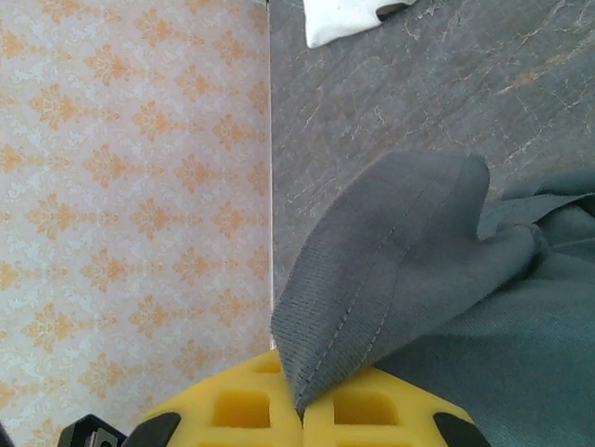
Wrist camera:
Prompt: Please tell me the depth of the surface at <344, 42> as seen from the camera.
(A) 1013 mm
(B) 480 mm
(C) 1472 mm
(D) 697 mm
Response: B

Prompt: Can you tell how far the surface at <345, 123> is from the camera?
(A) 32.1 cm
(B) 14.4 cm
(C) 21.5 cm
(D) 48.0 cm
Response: D

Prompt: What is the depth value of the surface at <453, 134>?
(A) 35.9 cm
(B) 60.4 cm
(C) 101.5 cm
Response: A

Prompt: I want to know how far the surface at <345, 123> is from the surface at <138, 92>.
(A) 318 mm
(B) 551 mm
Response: A

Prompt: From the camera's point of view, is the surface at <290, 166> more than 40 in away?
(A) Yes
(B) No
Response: B

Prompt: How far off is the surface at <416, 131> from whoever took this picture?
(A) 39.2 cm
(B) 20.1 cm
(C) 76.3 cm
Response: A

